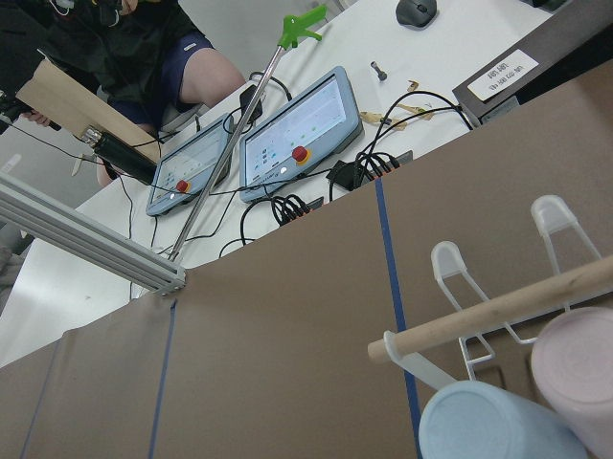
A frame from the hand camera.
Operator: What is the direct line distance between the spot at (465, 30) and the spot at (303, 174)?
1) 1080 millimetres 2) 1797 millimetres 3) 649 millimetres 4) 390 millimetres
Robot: 4
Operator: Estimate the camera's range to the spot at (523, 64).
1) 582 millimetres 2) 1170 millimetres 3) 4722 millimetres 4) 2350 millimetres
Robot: 1
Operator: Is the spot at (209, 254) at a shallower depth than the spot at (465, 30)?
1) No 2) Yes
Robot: 1
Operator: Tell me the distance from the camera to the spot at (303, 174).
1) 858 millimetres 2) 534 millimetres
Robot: 1
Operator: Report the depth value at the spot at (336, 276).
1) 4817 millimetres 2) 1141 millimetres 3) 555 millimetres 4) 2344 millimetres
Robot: 3
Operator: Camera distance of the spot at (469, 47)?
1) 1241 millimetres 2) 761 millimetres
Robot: 2
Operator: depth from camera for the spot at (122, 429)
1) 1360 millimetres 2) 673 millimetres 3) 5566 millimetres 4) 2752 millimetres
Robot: 2
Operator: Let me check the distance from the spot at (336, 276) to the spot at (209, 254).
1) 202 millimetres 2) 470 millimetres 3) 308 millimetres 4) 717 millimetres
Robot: 2
